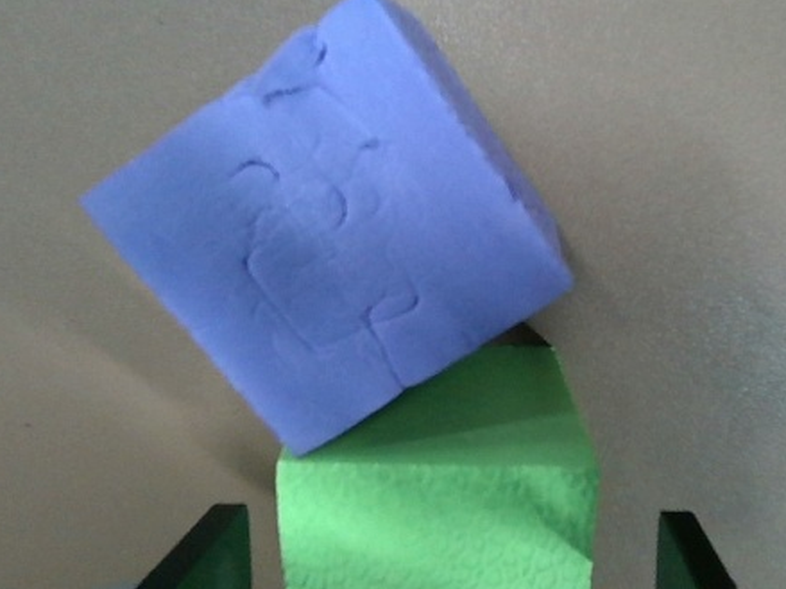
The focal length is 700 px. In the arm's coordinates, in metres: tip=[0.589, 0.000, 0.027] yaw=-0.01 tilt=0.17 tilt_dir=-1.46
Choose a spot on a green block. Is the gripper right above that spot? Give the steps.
Green block: pixel (441, 571)
Spot straight below the gripper: (454, 545)
Gap right in the image ≈ -0.001 m
Gap up in the image ≈ 0.012 m, ignoring height (the point only appears below the landing spot because of the viewpoint)
Image right, in the arm's axes = (cos(yaw), sin(yaw)) = (cos(-0.01), sin(-0.01)) = (1.000, -0.010)
Image up, in the arm's axes = (-sin(yaw), cos(yaw)) = (0.010, 1.000)
Move = gap right × image right + gap up × image up = -0.001 × (1.000, -0.010) + 0.012 × (0.010, 1.000) = (-0.001, 0.012) m
New position = tip + move = (0.589, 0.000) + (-0.001, 0.012) = (0.588, 0.012) m
Distance to move = √((-0.001)² + 0.012²) = 0.012 m
Lined up (within 0.02 m)? 0.012 < 0.02, so yes
